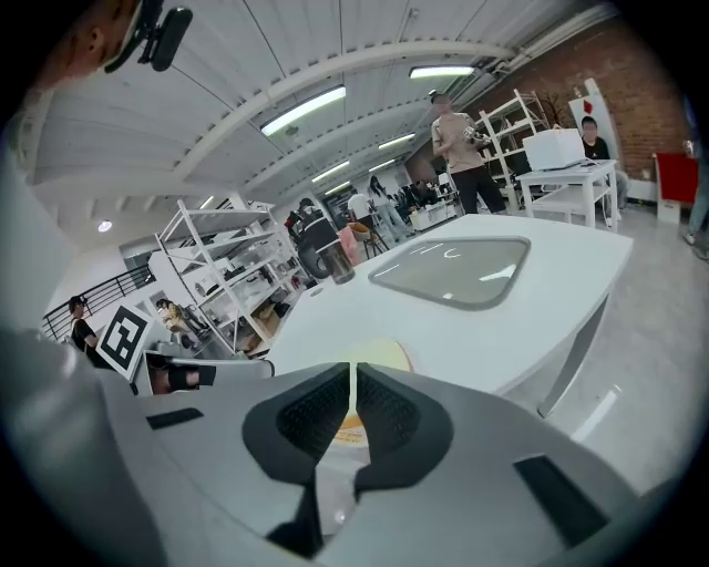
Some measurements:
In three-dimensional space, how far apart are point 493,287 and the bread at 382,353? The estimated distance from the bread at 382,353 to point 493,287 is 200 mm.
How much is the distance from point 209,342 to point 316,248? distance from point 209,342 to point 316,248 is roughly 4469 mm
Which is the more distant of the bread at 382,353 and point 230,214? Comparing point 230,214 and the bread at 382,353, the more distant object is point 230,214.
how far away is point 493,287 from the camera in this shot The z-distance from the camera to point 493,287 is 217 mm.
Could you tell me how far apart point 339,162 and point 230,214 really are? In the real scene, point 339,162 and point 230,214 are separated by 3945 mm, point to point.
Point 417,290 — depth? In camera coordinates, point 417,290 has a depth of 319 mm.
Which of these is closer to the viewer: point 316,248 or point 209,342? Between point 316,248 and point 209,342, the one more in the foreground is point 316,248.
